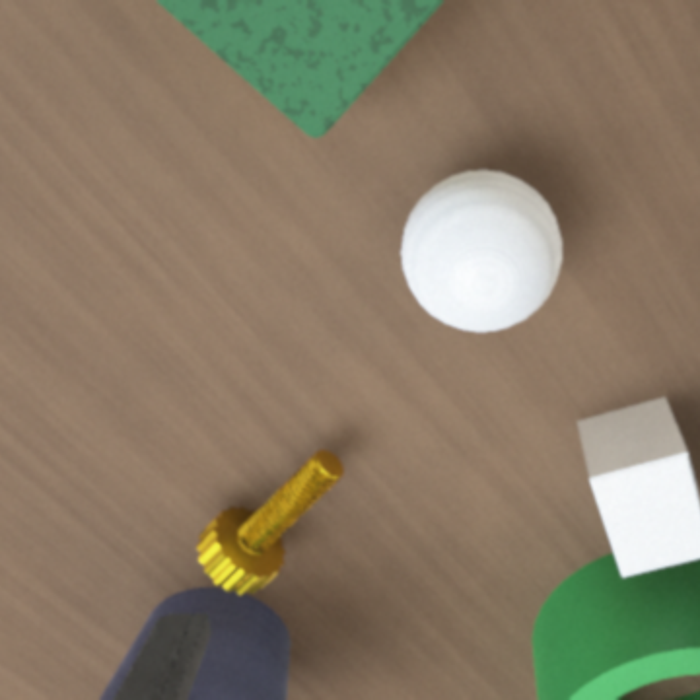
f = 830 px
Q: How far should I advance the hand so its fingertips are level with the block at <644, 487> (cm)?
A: The block at <644, 487> is 11.5 centimetres ahead.
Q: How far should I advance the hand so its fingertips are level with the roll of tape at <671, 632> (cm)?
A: The roll of tape at <671, 632> is 10.7 centimetres ahead.
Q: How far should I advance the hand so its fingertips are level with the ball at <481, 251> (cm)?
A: The ball at <481, 251> is 10.2 centimetres ahead.
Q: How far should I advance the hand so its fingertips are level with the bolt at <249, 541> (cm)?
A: The bolt at <249, 541> is 12.6 centimetres ahead.
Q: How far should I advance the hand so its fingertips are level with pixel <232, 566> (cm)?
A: Pixel <232, 566> is 11.7 centimetres ahead.
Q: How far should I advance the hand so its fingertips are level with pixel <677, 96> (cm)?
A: Pixel <677, 96> is 14.3 centimetres ahead.
